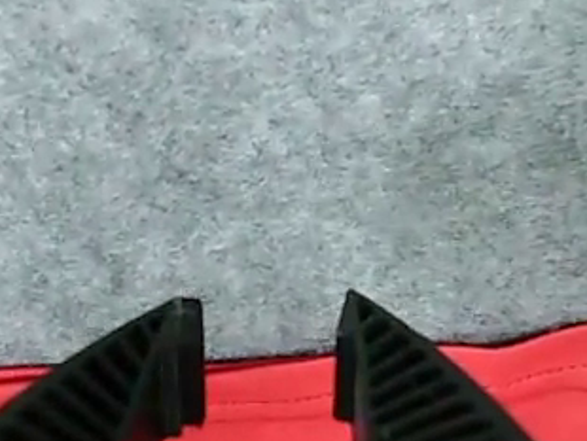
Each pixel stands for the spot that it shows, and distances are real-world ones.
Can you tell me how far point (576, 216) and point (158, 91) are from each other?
90mm

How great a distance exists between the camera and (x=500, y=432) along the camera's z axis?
0.328 ft

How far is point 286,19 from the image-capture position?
0.16 metres

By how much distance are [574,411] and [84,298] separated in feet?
0.38

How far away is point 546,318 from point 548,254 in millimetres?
18

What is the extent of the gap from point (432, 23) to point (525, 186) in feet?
0.14

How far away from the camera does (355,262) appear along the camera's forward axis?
0.617 ft

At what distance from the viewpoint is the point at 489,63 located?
16.4 cm

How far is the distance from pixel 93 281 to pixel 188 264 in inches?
0.86

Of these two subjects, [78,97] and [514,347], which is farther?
[514,347]

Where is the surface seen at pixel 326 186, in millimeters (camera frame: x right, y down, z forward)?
(7, -7, 178)

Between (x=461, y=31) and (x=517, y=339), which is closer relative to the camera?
(x=461, y=31)

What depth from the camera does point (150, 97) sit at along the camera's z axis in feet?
0.54

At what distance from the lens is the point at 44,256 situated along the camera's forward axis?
0.18 meters

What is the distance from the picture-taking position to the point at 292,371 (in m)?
0.20

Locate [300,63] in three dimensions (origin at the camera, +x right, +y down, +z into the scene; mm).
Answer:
(1, -30, 163)

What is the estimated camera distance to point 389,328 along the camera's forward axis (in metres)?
0.12

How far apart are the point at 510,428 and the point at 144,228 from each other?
3.97 inches

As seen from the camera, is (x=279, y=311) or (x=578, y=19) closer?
(x=578, y=19)

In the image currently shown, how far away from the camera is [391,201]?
0.18m

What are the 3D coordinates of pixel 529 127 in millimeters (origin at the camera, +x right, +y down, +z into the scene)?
(46, -18, 171)
